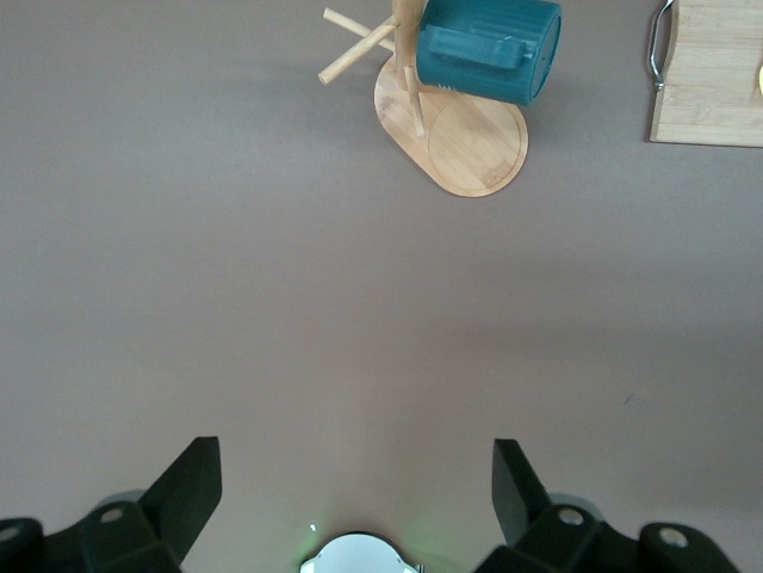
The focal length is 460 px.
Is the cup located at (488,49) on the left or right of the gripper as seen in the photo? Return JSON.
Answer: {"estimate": "right"}
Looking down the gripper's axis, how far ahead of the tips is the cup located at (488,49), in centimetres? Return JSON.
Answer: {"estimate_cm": 19.0}
